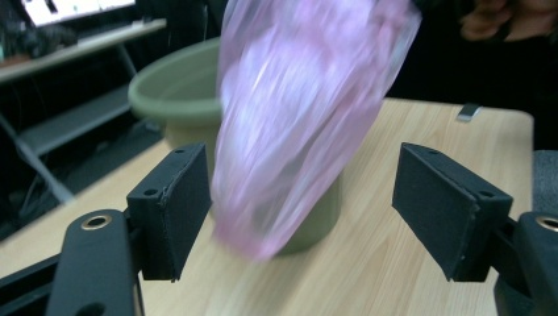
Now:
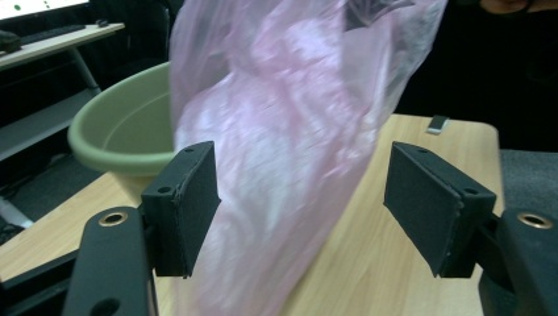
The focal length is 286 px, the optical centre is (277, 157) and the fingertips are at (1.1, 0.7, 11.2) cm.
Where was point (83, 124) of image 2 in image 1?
[139, 89]
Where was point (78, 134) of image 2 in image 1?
[137, 94]
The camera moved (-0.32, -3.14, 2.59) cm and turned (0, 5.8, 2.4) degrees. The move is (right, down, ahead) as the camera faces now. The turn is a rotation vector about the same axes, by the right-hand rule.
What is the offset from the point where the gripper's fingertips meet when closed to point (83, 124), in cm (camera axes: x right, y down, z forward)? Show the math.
In image 1: (139, 89)
Lens distortion: small
Without the rotation = (139, 89) rotated by (0, -5.8, -2.4) degrees = (98, 92)
Parallax in y = 92 - 124 = -32 px
Pixels from centre = 92 - 157 = -65 px
Depth = (focal length · move down - pixels from centre · move ahead) / parallax = (286 · (-3.14) - (-65) · 2.59) / (-32) = (-898.04 - (-168.35)) / (-32) = -729.69 / (-32) = 22.8 cm
Right of the camera ≈ -15.7 cm
Down from the camera ≈ -2.7 cm
From the fingertips = (right, down, depth) - fingertips = (-15.7, -2.7, 22.8) - (1.1, 0.7, 11.2) = (-16.8, -3.4, 11.6) cm
Between the fingers? no
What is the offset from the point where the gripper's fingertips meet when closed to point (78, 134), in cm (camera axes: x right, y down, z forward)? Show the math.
In image 1: (137, 94)
Lens distortion: small
Without the rotation = (137, 94) rotated by (0, -5.8, -2.4) degrees = (96, 97)
Parallax in y = 97 - 134 = -37 px
Pixels from centre = 97 - 157 = -60 px
Depth = (focal length · move down - pixels from centre · move ahead) / parallax = (286 · (-3.14) - (-60) · 2.59) / (-37) = (-898.04 - (-155.4)) / (-37) = -742.64 / (-37) = 20.1 cm
Right of the camera ≈ -14.2 cm
Down from the camera ≈ -1.6 cm
From the fingertips = (right, down, depth) - fingertips = (-14.2, -1.6, 20.1) - (1.1, 0.7, 11.2) = (-15.3, -2.3, 8.9) cm
Between the fingers? no
